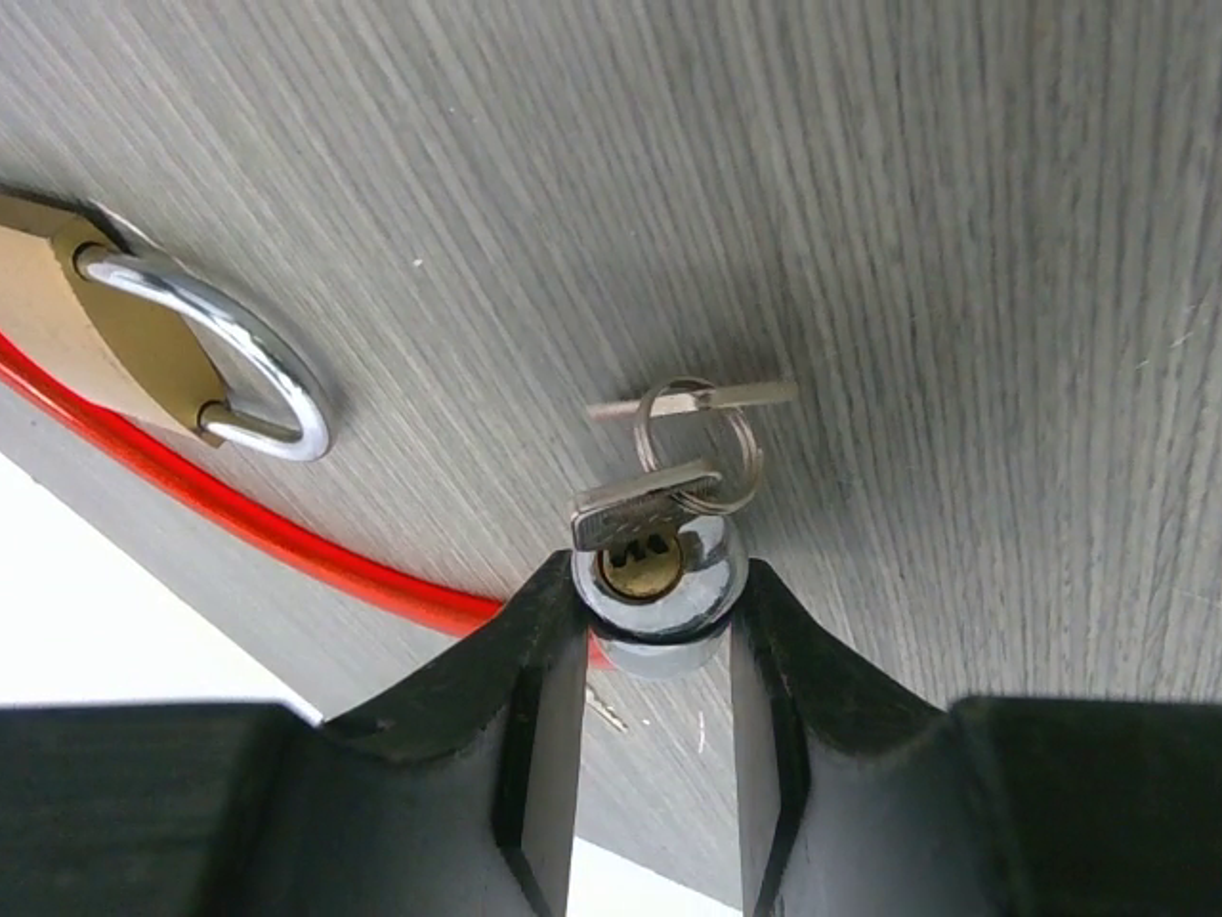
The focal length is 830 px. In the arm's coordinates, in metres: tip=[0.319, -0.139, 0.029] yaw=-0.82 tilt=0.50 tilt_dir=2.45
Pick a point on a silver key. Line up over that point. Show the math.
Silver key: at (627, 511)
Where the gripper would land: (685, 509)
Offset right in the picture ≈ 0.000 m
Offset up in the picture ≈ 0.027 m
Picture right, in the arm's axes = (cos(yaw), sin(yaw)) = (cos(-0.82), sin(-0.82)) = (0.682, -0.731)
Picture up, in the arm's axes = (-sin(yaw), cos(yaw)) = (0.731, 0.682)
Move = offset right × picture right + offset up × picture up = 0.000 × (0.682, -0.731) + 0.027 × (0.731, 0.682) = (0.020, 0.018) m
New position = tip + move = (0.319, -0.139) + (0.020, 0.018) = (0.339, -0.121) m
Distance to move = √(0.020² + 0.018²) = 0.027 m
Lined up before moving (within 0.02 m)? 0.027 ≥ 0.02, so no
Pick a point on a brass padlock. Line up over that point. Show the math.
Brass padlock: at (105, 339)
Where the gripper would land: (685, 509)
Offset right in the picture ≈ -0.132 m
Offset up in the picture ≈ 0.003 m
Picture right, in the arm's axes = (cos(yaw), sin(yaw)) = (cos(-0.82), sin(-0.82)) = (0.682, -0.731)
Picture up, in the arm's axes = (-sin(yaw), cos(yaw)) = (0.731, 0.682)
Move = offset right × picture right + offset up × picture up = -0.132 × (0.682, -0.731) + 0.003 × (0.731, 0.682) = (-0.088, 0.099) m
New position = tip + move = (0.319, -0.139) + (-0.088, 0.099) = (0.231, -0.040) m
Distance to move = √((-0.088)² + 0.099²) = 0.132 m
Lined up before moving (within 0.02 m)? 0.132 ≥ 0.02, so no
